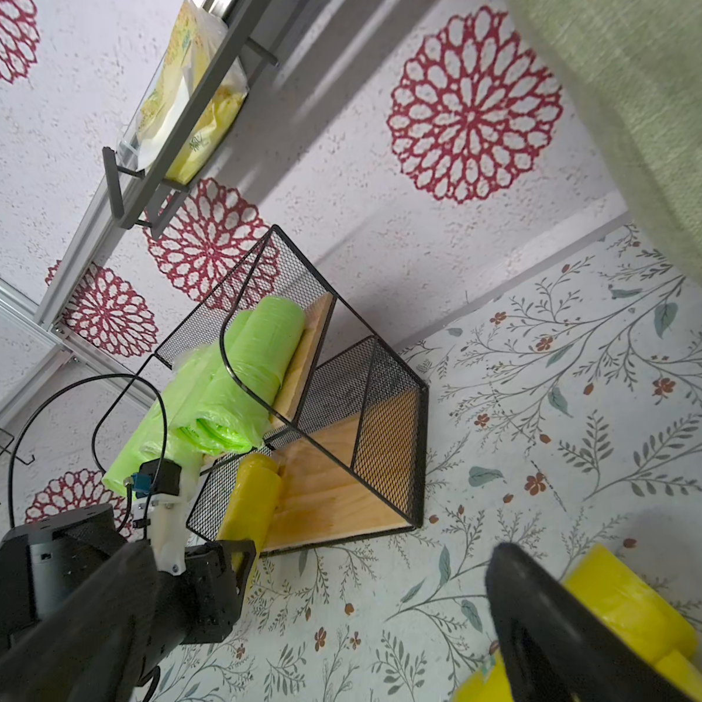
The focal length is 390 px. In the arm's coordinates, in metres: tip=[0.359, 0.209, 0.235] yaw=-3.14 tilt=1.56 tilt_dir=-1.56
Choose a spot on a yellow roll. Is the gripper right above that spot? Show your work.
Yellow roll: pixel (638, 615)
Spot straight below the gripper: below the image
Error right in the image ~ 0.025 m
Error up in the image ~ 0.051 m
Image right, in the arm's axes = (cos(yaw), sin(yaw)) = (cos(-3.14), sin(-3.14)) = (-1.000, -0.002)
Image up, in the arm's axes = (-sin(yaw), cos(yaw)) = (0.002, -1.000)
Move = error right * image right + error up * image up = 0.025 * (-1.000, -0.002) + 0.051 * (0.002, -1.000) = (-0.025, -0.051) m
Goal = tip + move = (0.359, 0.209) + (-0.025, -0.051) = (0.334, 0.158) m
Length of the move = sqrt((-0.025)**2 + (-0.051)**2) = 0.057 m
Lined up (within 0.02 m)? 0.057 >= 0.02, so no
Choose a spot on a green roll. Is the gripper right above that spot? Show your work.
Green roll: pixel (233, 417)
Spot straight below the gripper: below the image
Error right in the image ~ -0.119 m
Error up in the image ~ 0.183 m
Image right, in the arm's axes = (cos(yaw), sin(yaw)) = (cos(-3.14), sin(-3.14)) = (-1.000, -0.002)
Image up, in the arm's axes = (-sin(yaw), cos(yaw)) = (0.002, -1.000)
Move = error right * image right + error up * image up = -0.119 * (-1.000, -0.002) + 0.183 * (0.002, -1.000) = (0.119, -0.183) m
Goal = tip + move = (0.359, 0.209) + (0.119, -0.183) = (0.478, 0.026) m
Length of the move = sqrt(0.119**2 + (-0.183)**2) = 0.218 m
Lined up (within 0.02 m)? 0.218 >= 0.02, so no
